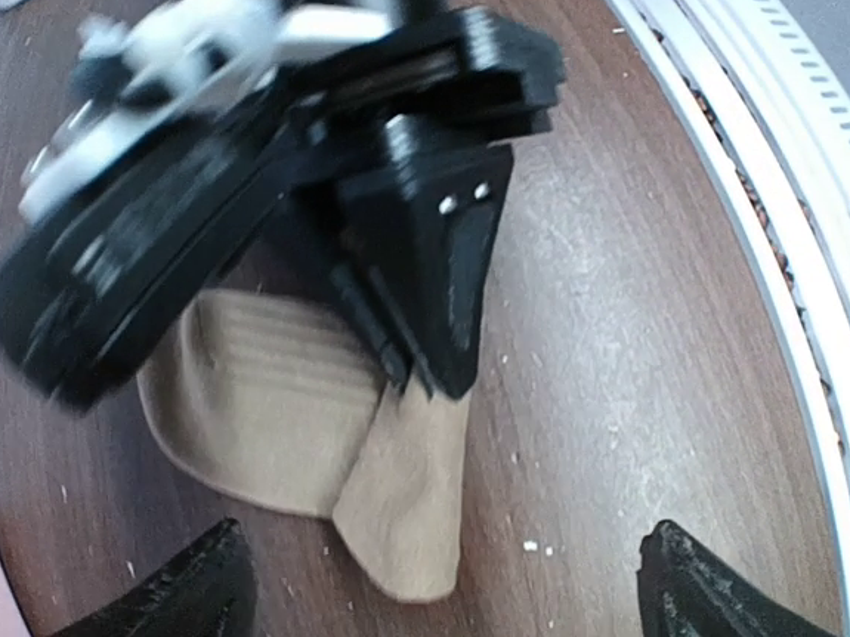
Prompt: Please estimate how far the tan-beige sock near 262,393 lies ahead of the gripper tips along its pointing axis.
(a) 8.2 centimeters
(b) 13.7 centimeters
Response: a

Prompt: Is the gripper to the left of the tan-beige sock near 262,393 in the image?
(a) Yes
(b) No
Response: b

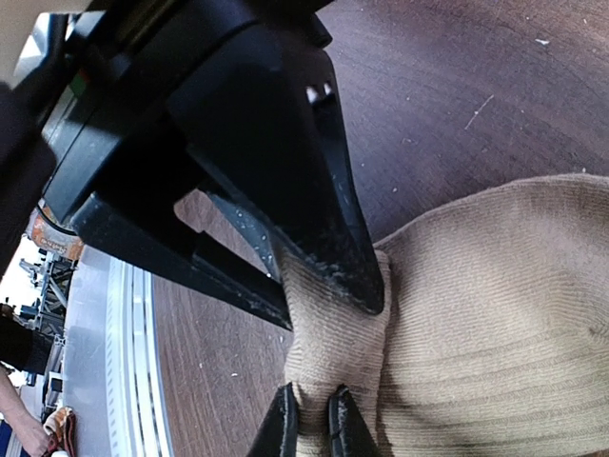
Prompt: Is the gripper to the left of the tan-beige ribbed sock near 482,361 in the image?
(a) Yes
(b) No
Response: a

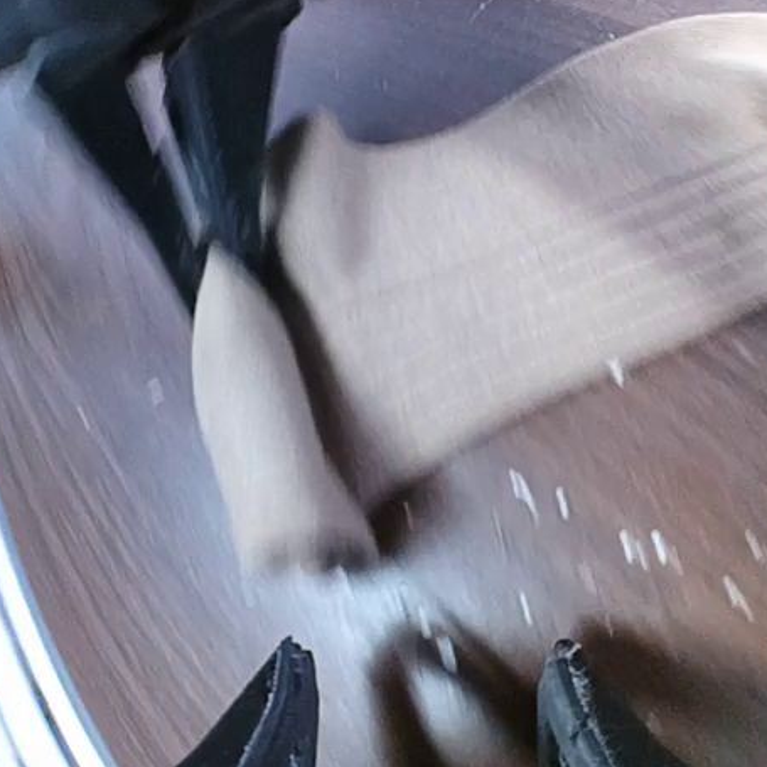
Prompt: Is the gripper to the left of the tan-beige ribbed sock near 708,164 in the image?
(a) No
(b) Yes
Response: b

